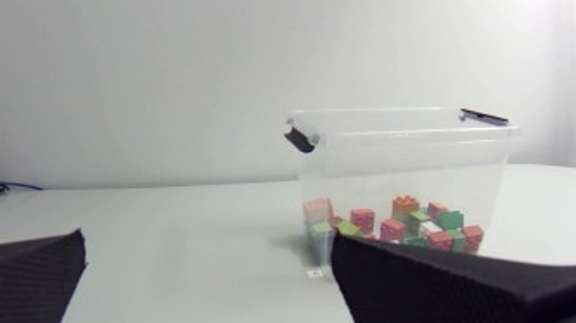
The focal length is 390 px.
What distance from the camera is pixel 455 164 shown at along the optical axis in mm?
428

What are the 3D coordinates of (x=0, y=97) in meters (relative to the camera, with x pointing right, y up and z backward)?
(-0.595, 0.132, -0.653)

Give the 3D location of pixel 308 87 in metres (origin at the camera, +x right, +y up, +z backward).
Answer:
(0.046, 0.153, -0.807)

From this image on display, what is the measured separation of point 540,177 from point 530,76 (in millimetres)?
300

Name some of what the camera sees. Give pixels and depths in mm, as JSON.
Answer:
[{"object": "container", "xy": [405, 139], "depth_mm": 391}]

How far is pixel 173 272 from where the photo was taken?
454mm

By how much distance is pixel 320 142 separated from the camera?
387 millimetres

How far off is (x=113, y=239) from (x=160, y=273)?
13.1 centimetres

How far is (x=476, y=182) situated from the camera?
1.461 ft

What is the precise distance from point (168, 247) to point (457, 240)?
388 millimetres

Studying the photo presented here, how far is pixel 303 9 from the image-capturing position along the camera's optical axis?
2.502 feet

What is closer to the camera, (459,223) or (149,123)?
(459,223)

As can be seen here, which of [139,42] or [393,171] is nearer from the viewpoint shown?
[393,171]

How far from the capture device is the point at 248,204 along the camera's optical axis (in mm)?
687

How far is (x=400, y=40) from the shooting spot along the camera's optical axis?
2.720 ft

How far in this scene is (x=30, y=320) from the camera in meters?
0.064

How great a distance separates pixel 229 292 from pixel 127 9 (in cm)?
57.3

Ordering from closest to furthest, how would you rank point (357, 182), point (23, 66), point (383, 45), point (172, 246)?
point (357, 182)
point (172, 246)
point (23, 66)
point (383, 45)
